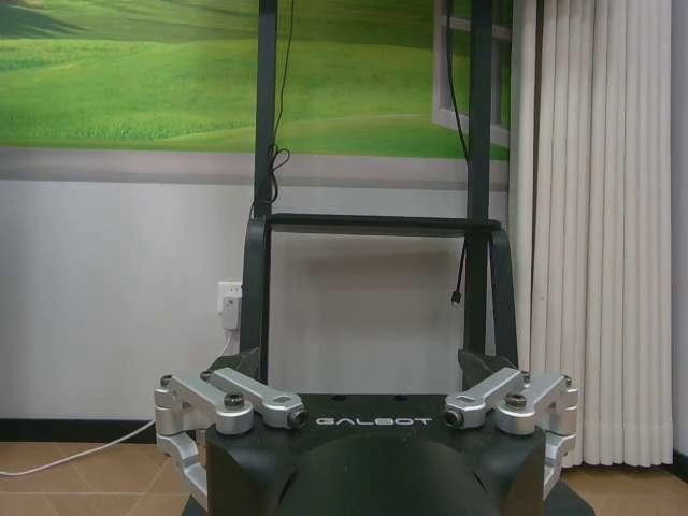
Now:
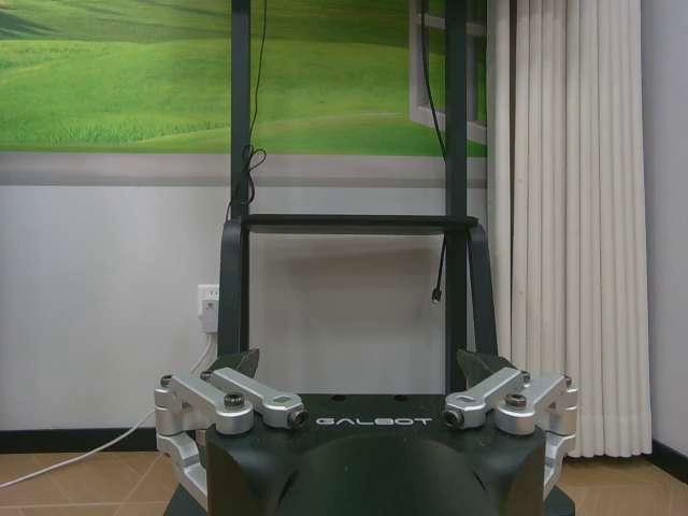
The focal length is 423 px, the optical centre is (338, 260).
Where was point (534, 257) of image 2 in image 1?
[556, 262]
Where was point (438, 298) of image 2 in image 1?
[457, 301]
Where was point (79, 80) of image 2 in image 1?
[107, 78]
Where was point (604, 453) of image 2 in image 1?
[623, 461]
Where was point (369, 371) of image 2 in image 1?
[386, 372]
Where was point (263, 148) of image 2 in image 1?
[287, 148]
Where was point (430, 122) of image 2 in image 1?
[453, 124]
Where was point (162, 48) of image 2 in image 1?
[189, 48]
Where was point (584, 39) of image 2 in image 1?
[612, 42]
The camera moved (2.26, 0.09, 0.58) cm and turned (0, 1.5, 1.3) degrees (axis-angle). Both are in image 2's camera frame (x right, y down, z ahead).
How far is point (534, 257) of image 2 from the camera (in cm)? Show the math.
Same point in image 1: (556, 262)
Lens distortion: small
Without the rotation = (556, 262) rotated by (0, -1.5, -1.3) degrees = (542, 257)
Disparity in x = 542 − 534 = 8 px, too small to triangulate
Depth ≈ 100.6 cm
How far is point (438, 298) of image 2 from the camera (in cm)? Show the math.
Same point in image 1: (457, 301)
Lens distortion: small
Without the rotation = (457, 301) rotated by (0, -1.5, -1.3) degrees = (446, 298)
Disparity in x = 446 − 438 = 8 px, too small to triangulate
Depth ≈ 99.1 cm
